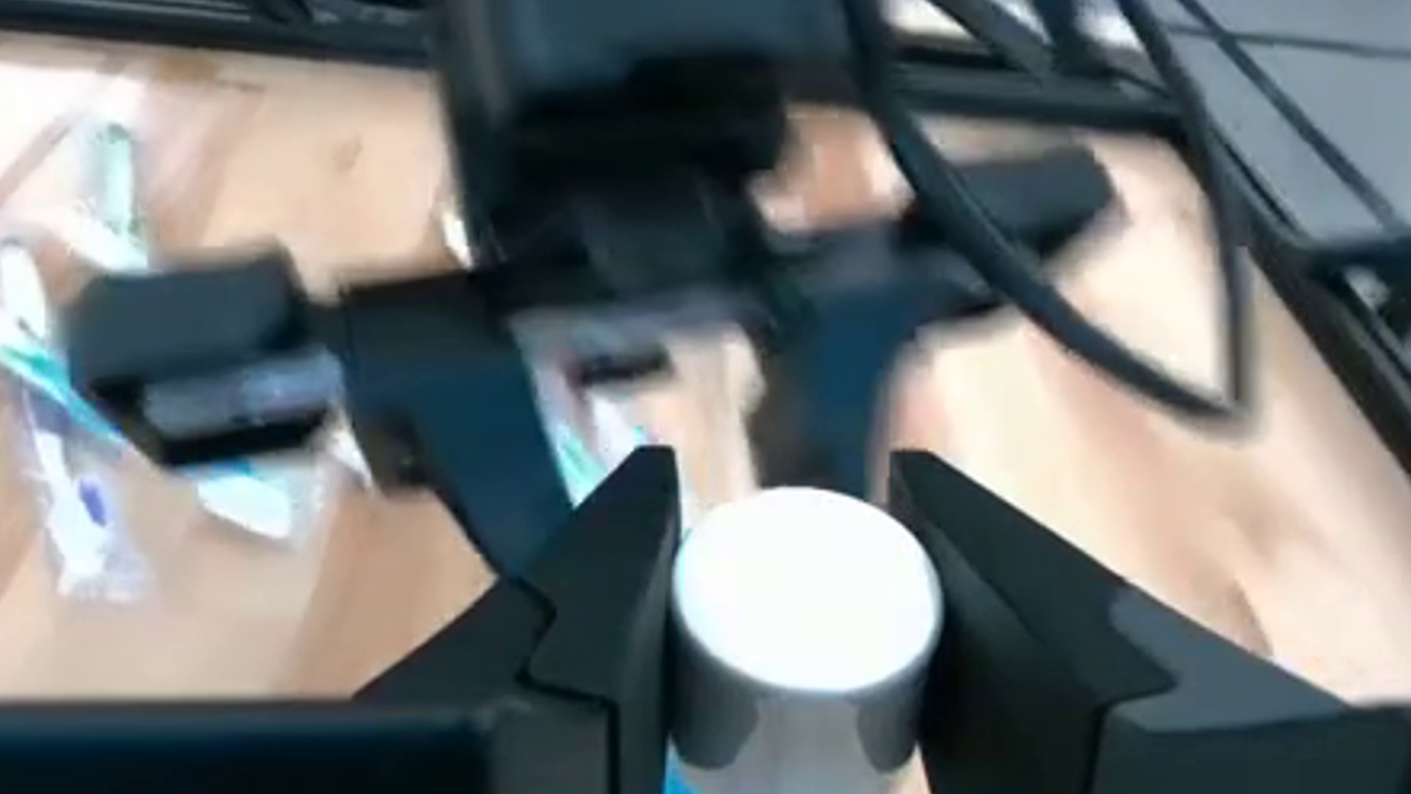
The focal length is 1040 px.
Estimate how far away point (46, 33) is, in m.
0.552
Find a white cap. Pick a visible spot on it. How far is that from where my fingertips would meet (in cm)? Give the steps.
Where the fingertips would meet: at (786, 490), depth ~ 10.9 cm
White cap: at (801, 584), depth ~ 8.3 cm
Forward = object depth - fingertip depth = 8.3 - 10.9 = -2.6 cm
Right of the fingertips ~ -0.1 cm
Down from the fingertips ~ 0.3 cm
Distance = sqrt(forward**2 + right**2 + down**2) = sqrt((-2.6)**2 + (-0.1)**2 + 0.3**2) = 2.6 cm
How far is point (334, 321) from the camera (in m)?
0.169
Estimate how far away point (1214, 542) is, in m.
0.369
